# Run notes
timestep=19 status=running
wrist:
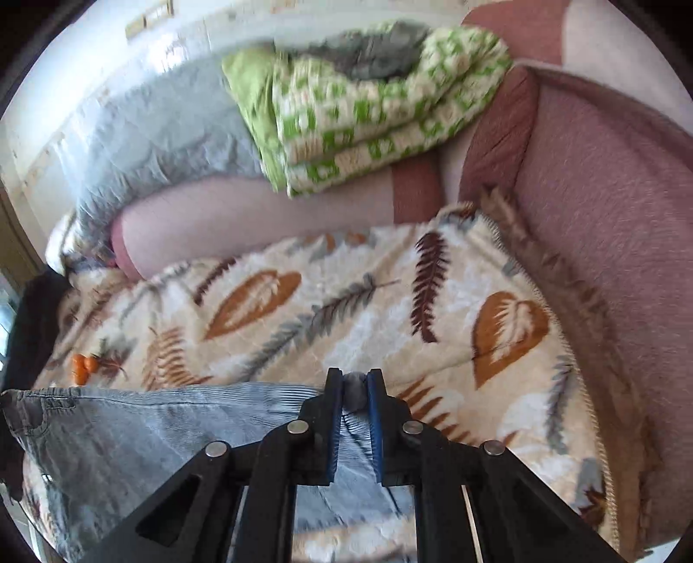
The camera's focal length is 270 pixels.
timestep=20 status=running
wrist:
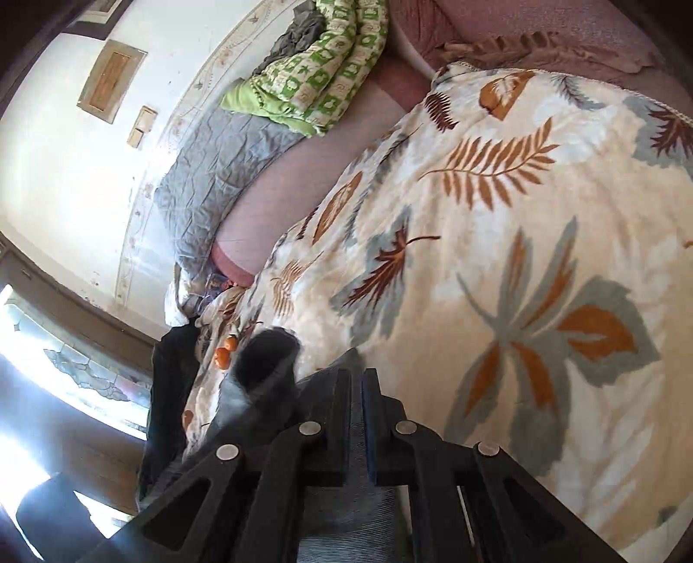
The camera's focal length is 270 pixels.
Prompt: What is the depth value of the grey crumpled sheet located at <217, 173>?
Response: 0.568 meters, roughly.

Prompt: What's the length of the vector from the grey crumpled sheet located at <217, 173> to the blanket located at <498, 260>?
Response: Estimated: 0.678 meters.

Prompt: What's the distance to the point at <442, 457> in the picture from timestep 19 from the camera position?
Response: The depth is 0.061 meters.

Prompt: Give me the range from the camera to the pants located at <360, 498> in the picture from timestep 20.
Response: Roughly 0.151 meters.

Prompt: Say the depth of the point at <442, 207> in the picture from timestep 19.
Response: Its depth is about 0.488 meters.

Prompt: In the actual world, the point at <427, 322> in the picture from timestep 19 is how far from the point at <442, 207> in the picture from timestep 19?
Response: approx 0.289 meters

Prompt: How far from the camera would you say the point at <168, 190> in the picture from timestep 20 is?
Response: That's 0.694 meters.

